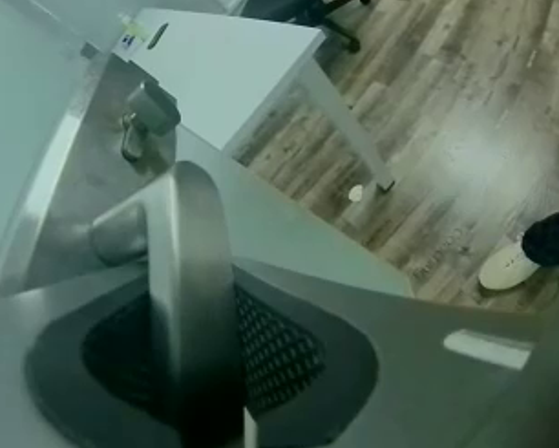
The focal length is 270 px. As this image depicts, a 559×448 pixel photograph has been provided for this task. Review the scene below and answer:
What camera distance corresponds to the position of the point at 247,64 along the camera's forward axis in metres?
0.503

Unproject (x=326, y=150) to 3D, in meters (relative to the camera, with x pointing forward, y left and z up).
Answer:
(1.184, -0.208, 0.302)

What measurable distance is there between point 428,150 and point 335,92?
53.7 centimetres

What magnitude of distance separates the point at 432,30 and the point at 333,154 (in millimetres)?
709

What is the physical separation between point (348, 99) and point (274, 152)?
1.403 feet

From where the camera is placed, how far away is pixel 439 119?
940 mm

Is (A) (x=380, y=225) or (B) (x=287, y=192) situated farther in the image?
(B) (x=287, y=192)

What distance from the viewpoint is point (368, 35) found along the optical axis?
3.850ft

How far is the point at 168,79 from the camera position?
2.344ft

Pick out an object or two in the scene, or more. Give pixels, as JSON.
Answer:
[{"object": "door handle", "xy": [185, 275]}]

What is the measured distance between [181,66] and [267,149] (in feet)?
2.387

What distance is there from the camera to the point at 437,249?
879 mm

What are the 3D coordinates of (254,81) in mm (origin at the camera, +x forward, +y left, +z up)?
(475, 37, 266)

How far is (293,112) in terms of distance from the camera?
4.394 ft

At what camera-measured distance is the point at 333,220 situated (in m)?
1.093

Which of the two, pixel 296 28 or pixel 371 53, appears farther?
pixel 371 53

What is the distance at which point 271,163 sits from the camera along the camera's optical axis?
52.51 inches

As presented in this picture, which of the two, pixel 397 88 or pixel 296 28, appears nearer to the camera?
pixel 296 28
